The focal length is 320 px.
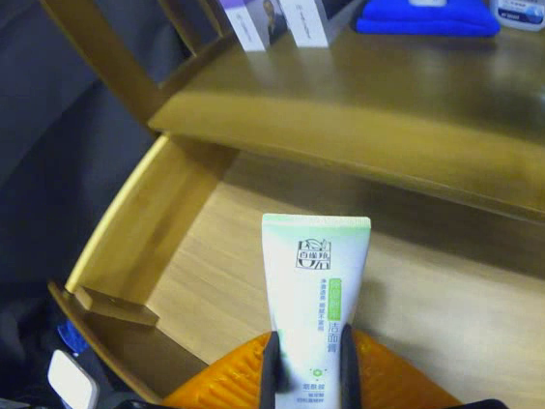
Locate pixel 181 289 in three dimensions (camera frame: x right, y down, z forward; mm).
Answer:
(-103, 105, 327)

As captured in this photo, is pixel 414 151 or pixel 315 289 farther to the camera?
pixel 414 151

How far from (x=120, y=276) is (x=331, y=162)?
0.251 meters

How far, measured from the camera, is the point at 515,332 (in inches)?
6.95

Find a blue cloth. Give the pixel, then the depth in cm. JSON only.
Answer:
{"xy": [430, 13], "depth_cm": 21.2}

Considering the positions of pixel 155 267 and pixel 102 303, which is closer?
pixel 102 303

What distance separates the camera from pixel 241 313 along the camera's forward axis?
287mm

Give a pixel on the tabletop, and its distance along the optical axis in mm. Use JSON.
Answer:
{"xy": [444, 110], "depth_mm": 178}

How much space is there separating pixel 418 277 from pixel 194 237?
245mm

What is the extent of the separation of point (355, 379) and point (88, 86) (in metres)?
0.872

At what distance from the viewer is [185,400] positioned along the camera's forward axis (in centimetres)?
7.9

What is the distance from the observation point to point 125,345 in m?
0.221

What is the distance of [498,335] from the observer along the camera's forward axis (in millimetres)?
183

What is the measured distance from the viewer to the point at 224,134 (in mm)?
239

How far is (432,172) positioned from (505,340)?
17.4 centimetres

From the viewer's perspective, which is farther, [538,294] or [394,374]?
[538,294]

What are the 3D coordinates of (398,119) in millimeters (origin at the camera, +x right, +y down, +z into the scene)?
(80, -64, 188)

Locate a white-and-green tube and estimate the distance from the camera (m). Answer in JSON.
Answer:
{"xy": [314, 304], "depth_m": 0.130}

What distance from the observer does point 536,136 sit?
0.461 ft

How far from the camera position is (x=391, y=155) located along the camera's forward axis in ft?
0.573
